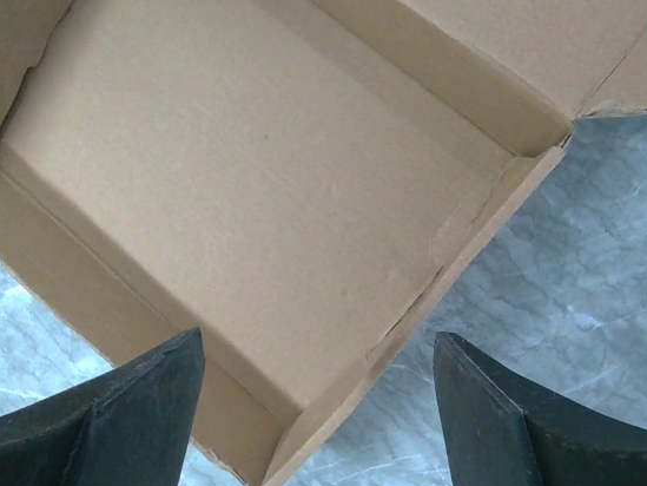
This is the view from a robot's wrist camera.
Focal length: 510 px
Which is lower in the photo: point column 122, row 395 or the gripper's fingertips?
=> point column 122, row 395
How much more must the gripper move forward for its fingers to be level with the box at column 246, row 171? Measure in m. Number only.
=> 0.131
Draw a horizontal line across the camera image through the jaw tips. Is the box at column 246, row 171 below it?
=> no
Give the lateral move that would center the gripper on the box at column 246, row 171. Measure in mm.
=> 42 left
